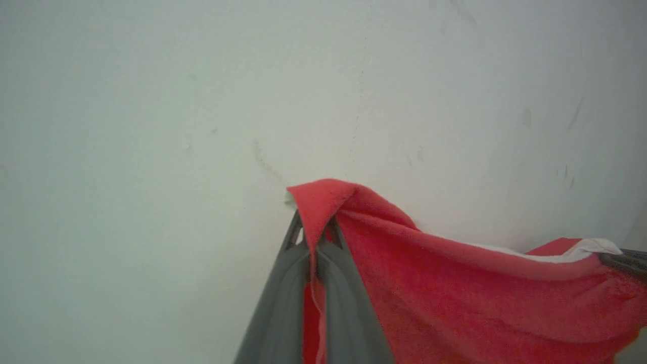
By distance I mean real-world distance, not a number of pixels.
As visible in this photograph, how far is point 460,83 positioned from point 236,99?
0.485 ft

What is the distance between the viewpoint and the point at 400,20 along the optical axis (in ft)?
0.47

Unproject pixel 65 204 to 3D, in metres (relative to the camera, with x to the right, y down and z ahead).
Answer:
(-0.144, 0.006, 0.133)

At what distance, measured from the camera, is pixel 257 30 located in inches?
5.02

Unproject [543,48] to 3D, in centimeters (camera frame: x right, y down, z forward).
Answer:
(16.5, -10.9, 17.5)

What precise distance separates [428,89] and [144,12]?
165mm

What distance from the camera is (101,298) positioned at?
0.16 meters

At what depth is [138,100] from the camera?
12.5 centimetres

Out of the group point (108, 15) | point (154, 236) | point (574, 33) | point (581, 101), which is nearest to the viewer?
point (108, 15)

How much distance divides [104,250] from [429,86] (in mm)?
231

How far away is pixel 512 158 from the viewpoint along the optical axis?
204 millimetres

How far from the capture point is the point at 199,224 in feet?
0.51

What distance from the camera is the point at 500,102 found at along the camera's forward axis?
7.14 inches

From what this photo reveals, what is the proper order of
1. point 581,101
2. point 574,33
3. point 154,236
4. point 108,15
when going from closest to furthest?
point 108,15
point 154,236
point 574,33
point 581,101

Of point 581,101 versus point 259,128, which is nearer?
point 259,128

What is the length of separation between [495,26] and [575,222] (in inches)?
9.56

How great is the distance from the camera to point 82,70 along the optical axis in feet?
0.38

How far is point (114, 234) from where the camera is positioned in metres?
0.14

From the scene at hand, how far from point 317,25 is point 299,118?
0.167 ft

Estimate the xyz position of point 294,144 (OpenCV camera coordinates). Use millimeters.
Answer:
(-17, -31, 154)

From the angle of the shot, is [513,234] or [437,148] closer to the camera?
[437,148]

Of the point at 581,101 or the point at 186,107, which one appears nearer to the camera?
the point at 186,107

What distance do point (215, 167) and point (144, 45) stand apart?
0.224 feet
